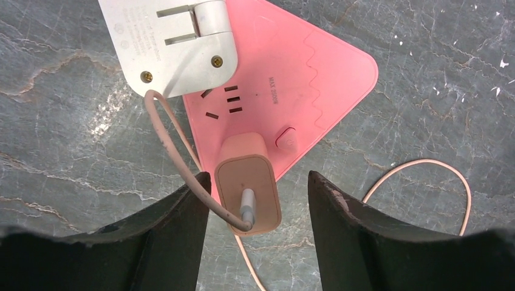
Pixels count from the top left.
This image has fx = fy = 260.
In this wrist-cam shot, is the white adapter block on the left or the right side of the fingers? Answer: left
